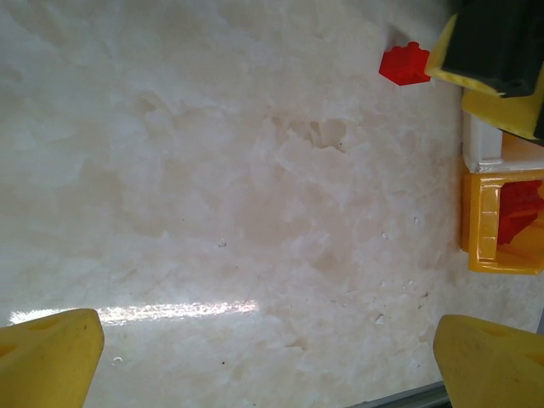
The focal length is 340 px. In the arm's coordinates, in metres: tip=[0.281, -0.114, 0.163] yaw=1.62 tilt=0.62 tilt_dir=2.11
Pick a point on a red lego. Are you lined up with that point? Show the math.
Red lego: pixel (403, 63)
Going straight down, the gripper lands at: (145, 223)
Error right in the image ≈ 0.210 m
Error up in the image ≈ 0.122 m
Image right, in the arm's axes = (cos(yaw), sin(yaw)) = (cos(1.62), sin(1.62)) = (-0.049, 0.999)
Image up, in the arm's axes = (-sin(yaw), cos(yaw)) = (-0.999, -0.049)
Move = error right · image right + error up · image up = 0.210 · (-0.049, 0.999) + 0.122 · (-0.999, -0.049) = (-0.132, 0.204) m
Goal = tip + move = (0.281, -0.114) + (-0.132, 0.204) = (0.149, 0.090) m
Length of the move = √((-0.132)² + 0.204²) = 0.243 m
Lined up (within 0.02 m)? 0.243 ≥ 0.02, so no
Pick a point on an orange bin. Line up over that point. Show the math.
Orange bin: pixel (522, 255)
Going straight down, the gripper lands at: (145, 223)
Error right in the image ≈ 0.413 m
Error up in the image ≈ -0.073 m
Image right, in the arm's axes = (cos(yaw), sin(yaw)) = (cos(1.62), sin(1.62)) = (-0.049, 0.999)
Image up, in the arm's axes = (-sin(yaw), cos(yaw)) = (-0.999, -0.049)
Move = error right · image right + error up · image up = 0.413 · (-0.049, 0.999) + (-0.073) · (-0.999, -0.049) = (0.053, 0.416) m
Goal = tip + move = (0.281, -0.114) + (0.053, 0.416) = (0.334, 0.302) m
Length of the move = √(0.053² + 0.416²) = 0.419 m
Lined up before the move (within 0.02 m)? 0.419 ≥ 0.02, so no
